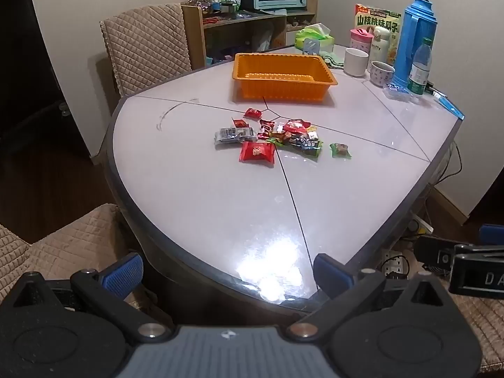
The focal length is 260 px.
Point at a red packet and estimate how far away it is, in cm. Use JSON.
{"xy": [253, 151], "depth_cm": 50.4}
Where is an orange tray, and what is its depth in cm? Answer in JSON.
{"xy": [276, 83], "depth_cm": 62.4}
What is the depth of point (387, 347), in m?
0.045
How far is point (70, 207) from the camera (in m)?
1.435
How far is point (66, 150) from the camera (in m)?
1.813
